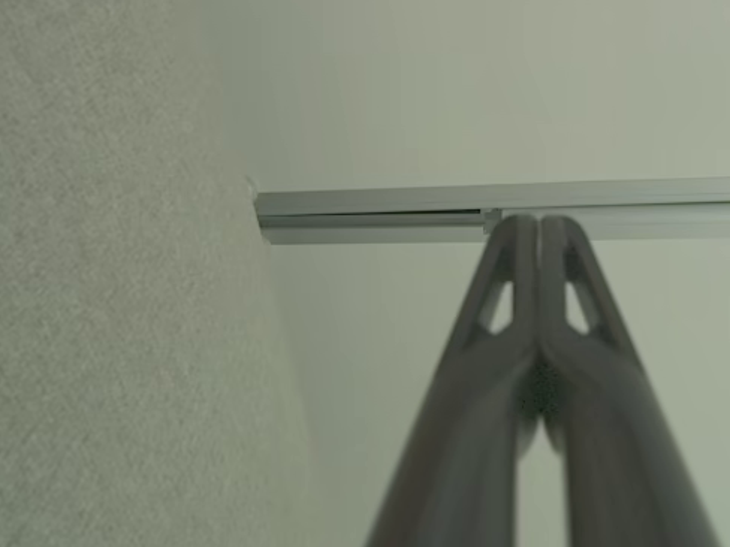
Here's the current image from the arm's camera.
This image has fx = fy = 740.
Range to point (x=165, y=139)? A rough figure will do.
33 cm.
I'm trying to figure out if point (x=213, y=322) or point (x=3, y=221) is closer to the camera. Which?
Point (x=3, y=221).
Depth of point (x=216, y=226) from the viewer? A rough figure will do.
37 cm.
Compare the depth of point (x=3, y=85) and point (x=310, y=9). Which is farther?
Point (x=310, y=9).
